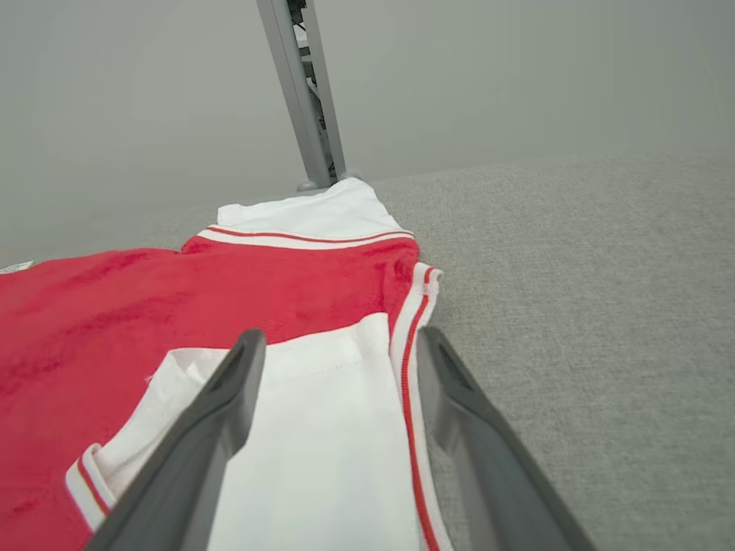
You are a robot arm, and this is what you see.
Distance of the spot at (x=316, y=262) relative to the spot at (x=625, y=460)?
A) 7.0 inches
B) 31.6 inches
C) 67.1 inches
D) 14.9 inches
A

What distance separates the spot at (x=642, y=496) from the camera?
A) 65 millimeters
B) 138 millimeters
B

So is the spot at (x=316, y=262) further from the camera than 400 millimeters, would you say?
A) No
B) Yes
A

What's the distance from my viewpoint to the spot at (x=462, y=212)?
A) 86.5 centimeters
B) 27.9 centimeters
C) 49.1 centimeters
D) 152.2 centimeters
B

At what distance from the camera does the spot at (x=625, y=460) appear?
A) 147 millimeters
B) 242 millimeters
A

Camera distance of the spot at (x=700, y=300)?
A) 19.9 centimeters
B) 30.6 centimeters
A

